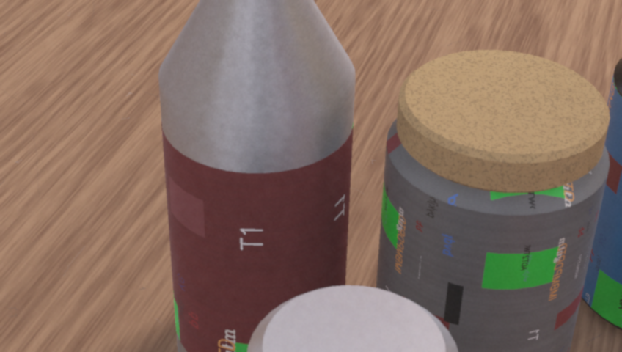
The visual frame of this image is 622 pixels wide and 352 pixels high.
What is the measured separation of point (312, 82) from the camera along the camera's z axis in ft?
1.191

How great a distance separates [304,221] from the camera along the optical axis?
0.386 meters

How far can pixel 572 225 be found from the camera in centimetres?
36.2

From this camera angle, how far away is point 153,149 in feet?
1.893

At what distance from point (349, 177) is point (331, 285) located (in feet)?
0.142

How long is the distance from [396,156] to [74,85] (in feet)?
1.000

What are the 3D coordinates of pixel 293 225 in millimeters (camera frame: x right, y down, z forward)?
(-6, 17, 385)

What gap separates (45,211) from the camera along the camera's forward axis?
0.532 m

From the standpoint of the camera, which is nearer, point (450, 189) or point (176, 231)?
point (450, 189)

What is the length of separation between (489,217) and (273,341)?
10.7cm

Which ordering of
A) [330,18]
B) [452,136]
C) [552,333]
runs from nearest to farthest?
[452,136], [552,333], [330,18]

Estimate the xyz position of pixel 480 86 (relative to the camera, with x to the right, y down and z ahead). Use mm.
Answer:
(58, -30, 376)

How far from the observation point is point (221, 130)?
1.184ft

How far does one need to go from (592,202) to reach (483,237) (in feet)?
0.127

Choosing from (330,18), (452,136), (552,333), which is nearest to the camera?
(452,136)

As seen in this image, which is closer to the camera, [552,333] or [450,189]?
[450,189]

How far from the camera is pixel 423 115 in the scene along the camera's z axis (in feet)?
1.182

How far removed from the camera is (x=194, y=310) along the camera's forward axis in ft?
1.368

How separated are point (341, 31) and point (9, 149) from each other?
22.1cm

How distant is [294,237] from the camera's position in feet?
1.274

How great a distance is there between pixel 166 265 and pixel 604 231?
193 millimetres

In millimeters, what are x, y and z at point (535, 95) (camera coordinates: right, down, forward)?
(75, -27, 372)
